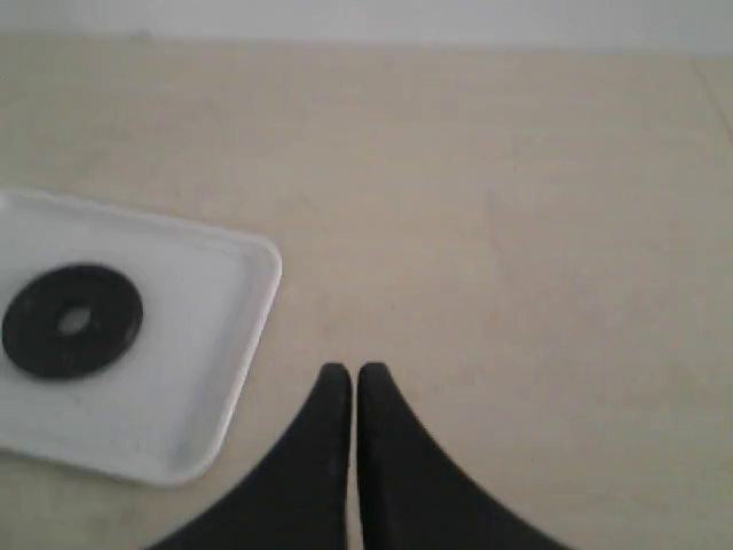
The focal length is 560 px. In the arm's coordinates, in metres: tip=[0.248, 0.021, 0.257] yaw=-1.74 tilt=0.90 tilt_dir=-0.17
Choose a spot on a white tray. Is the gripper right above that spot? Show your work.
White tray: pixel (149, 418)
Spot straight below the gripper: (350, 527)
Offset right in the picture ≈ -0.133 m
Offset up in the picture ≈ 0.064 m
Picture right, in the arm's axes = (cos(yaw), sin(yaw)) = (cos(-1.74), sin(-1.74)) = (-0.168, -0.986)
Picture up, in the arm's axes = (-sin(yaw), cos(yaw)) = (0.986, -0.168)
Move = offset right × picture right + offset up × picture up = -0.133 × (-0.168, -0.986) + 0.064 × (0.986, -0.168) = (0.085, 0.120) m
New position = tip + move = (0.248, 0.021) + (0.085, 0.120) = (0.333, 0.141) m
Length of the move = √(0.085² + 0.120²) = 0.147 m
Lined up (within 0.02 m)? 0.147 ≥ 0.02, so no
